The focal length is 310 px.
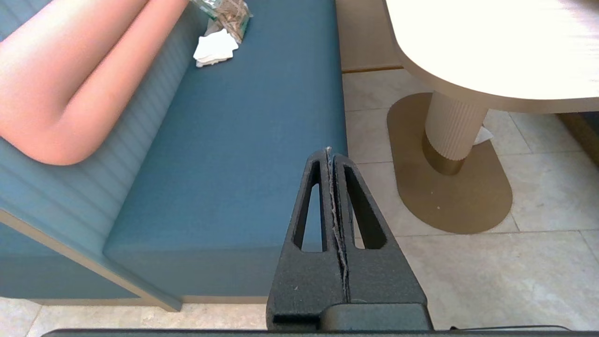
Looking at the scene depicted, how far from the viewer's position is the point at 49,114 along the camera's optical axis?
0.524 metres

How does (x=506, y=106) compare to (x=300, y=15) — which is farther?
(x=300, y=15)

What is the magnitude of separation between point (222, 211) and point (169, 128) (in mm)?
357

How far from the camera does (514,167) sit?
3.942ft

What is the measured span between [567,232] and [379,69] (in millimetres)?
1136

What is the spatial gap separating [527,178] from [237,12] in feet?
4.134

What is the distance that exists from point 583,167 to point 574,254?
15.63 inches

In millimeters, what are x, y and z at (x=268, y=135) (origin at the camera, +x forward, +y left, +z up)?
(775, 78, 94)

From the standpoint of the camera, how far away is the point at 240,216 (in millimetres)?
643

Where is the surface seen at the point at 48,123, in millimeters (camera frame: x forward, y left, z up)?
(523, 435, 86)

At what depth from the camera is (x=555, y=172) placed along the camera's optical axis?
1.163 m

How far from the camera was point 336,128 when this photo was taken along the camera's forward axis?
0.760m

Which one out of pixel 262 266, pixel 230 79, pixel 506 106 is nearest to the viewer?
pixel 506 106

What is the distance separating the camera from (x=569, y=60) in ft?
1.115

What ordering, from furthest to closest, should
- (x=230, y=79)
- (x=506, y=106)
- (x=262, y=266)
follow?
(x=230, y=79) > (x=262, y=266) > (x=506, y=106)

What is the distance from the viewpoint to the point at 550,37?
36.9cm

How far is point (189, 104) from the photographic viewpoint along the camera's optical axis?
915 millimetres

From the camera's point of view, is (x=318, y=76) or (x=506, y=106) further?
(x=318, y=76)

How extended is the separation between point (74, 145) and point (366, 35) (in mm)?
1405

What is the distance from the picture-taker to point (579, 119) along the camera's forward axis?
1228mm

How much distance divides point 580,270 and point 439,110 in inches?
25.99

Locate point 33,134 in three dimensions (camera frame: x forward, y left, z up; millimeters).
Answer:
(498, 438, 64)
